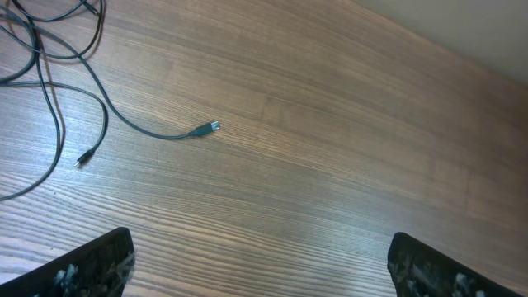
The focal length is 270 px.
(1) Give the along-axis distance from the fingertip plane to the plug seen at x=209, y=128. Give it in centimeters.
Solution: 31.7 cm
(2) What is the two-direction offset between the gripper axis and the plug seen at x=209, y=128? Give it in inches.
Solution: left by 3.3 in, down by 3.2 in
